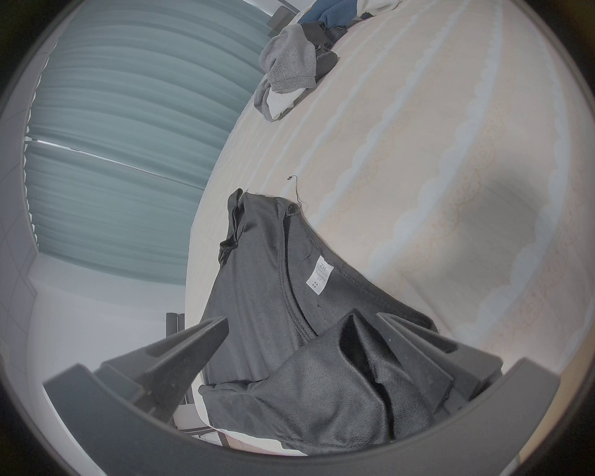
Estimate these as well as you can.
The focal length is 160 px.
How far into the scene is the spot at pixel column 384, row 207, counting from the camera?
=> approx. 11.7 centimeters
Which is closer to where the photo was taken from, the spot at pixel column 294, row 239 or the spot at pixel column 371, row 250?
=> the spot at pixel column 371, row 250
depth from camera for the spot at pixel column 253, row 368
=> approx. 19.1 centimeters
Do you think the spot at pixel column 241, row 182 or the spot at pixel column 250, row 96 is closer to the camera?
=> the spot at pixel column 241, row 182
